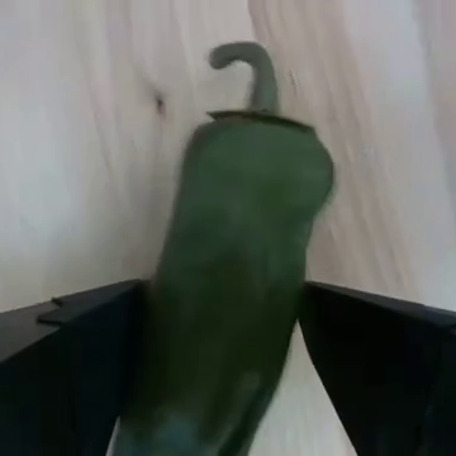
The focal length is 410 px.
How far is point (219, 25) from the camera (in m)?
0.115
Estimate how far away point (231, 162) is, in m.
0.089
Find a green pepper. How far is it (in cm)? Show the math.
Location: (227, 284)
Edge pixels: (165, 243), (304, 281)
Size in pixels = sqrt((304 - 165)^2 + (281 - 243)^2) = 144 px
Real size: about 3.4 cm
Depth = focal length * real size / size in pixels = 410 * 3.4 / 144 = 9.7 cm
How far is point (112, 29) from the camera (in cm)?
11.2
